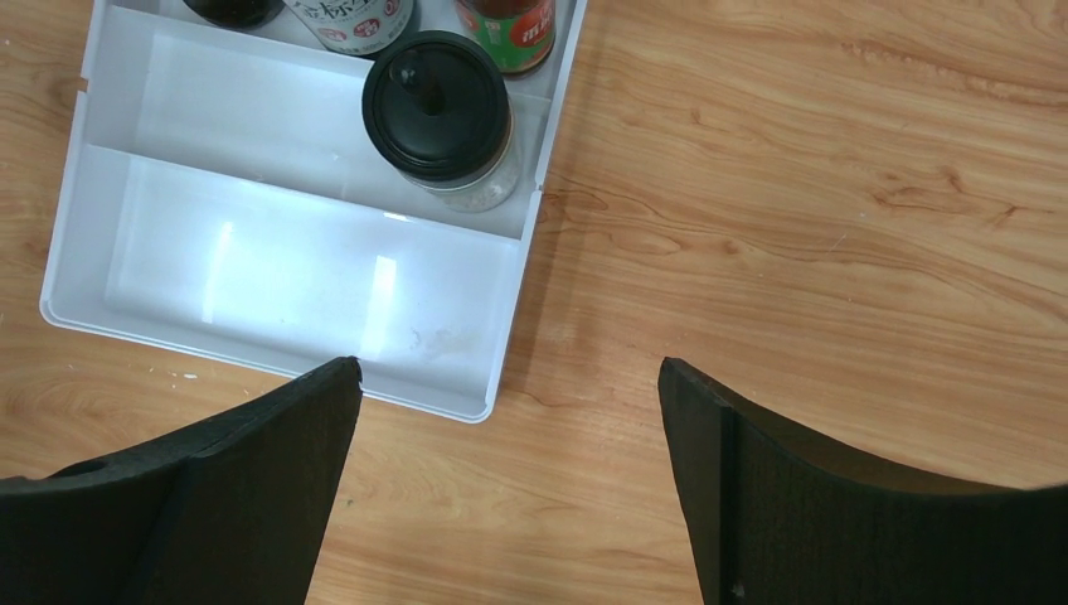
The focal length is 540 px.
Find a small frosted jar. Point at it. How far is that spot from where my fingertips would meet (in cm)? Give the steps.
Where the fingertips would meet: pixel (507, 371), depth ≈ 14.9 cm
Small frosted jar: pixel (438, 120), depth ≈ 22.4 cm
Ahead = object depth − fingertip depth = 22.4 − 14.9 = 7.5 cm
Right of the fingertips ≈ -3.1 cm
Down from the fingertips ≈ -9.4 cm
Distance = √(ahead² + right² + down²) = √(7.5² + (-3.1)² + (-9.4)²) = 12.4 cm
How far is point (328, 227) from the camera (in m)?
0.341
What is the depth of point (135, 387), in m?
0.352
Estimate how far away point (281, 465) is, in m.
0.103
